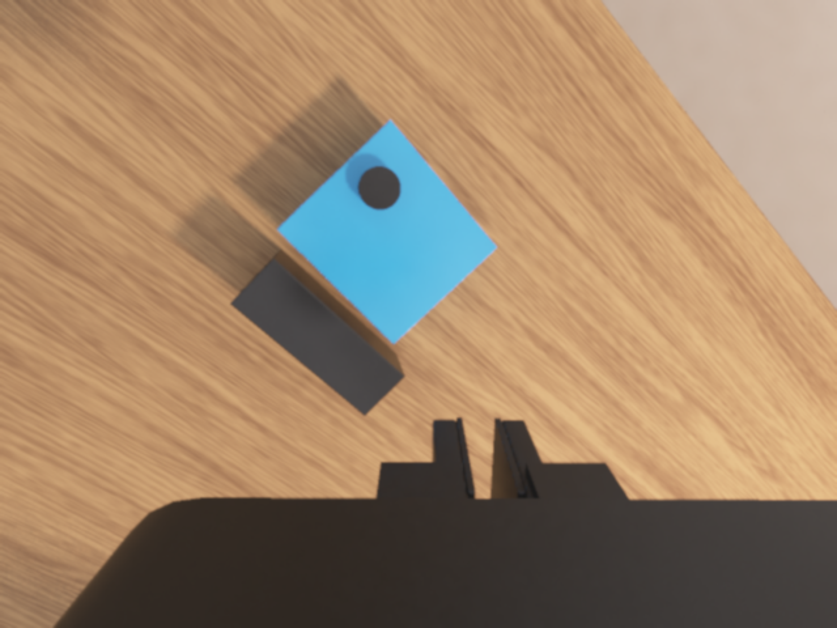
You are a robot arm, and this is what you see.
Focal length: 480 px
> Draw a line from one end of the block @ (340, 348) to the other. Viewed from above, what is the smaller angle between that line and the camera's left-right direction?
46 degrees
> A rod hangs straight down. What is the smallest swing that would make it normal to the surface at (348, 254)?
0 degrees
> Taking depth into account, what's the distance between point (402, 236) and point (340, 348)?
6.0 centimetres
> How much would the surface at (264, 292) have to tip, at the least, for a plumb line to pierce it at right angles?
0 degrees
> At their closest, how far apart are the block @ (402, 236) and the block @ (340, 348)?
0.6 centimetres
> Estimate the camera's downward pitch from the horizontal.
72 degrees
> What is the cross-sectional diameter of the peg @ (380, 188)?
1.9 centimetres
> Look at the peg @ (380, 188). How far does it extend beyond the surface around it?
0.6 centimetres
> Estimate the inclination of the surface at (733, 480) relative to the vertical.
90 degrees
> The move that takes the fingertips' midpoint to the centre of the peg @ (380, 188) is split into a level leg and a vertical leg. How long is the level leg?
6.7 centimetres
